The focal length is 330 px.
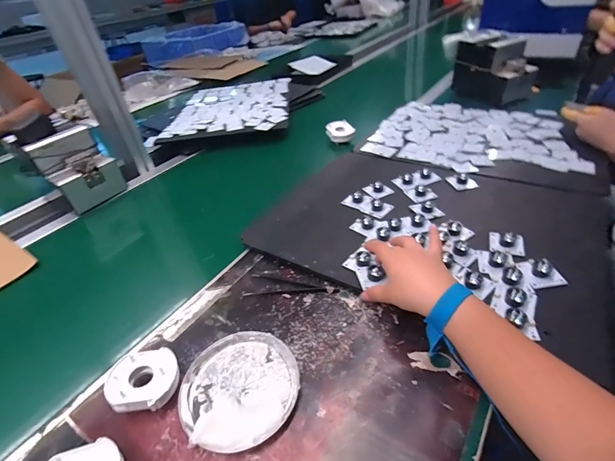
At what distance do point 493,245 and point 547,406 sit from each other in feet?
0.801

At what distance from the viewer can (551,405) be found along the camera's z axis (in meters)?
0.300

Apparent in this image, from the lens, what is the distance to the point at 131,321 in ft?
2.756

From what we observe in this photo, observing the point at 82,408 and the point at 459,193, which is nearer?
the point at 82,408

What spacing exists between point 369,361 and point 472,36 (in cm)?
118.3

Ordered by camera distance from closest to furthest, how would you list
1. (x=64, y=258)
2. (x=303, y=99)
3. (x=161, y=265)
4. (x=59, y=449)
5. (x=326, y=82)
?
1. (x=59, y=449)
2. (x=64, y=258)
3. (x=161, y=265)
4. (x=303, y=99)
5. (x=326, y=82)

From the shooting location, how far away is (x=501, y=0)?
4.505 feet

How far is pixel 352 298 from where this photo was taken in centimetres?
45.5

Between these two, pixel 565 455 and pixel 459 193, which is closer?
pixel 565 455

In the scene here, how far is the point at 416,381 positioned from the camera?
0.362 metres

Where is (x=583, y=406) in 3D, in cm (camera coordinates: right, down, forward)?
(24.0, 15.3, 29.1)

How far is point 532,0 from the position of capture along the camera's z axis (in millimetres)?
1272

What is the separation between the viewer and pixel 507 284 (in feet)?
1.402

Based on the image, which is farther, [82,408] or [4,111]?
[4,111]

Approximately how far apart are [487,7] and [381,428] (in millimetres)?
1746

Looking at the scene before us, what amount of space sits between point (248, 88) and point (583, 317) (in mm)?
1163

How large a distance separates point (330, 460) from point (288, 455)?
1.59 inches

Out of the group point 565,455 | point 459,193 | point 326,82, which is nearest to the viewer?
point 565,455

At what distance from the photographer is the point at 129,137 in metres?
0.786

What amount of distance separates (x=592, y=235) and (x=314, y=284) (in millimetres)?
437

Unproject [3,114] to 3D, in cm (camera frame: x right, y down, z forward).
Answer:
(-120.3, -45.9, 132.0)

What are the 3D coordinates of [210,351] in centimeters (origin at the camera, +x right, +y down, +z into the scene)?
(-11.9, 14.8, 40.9)

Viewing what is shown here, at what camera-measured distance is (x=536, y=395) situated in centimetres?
30.7
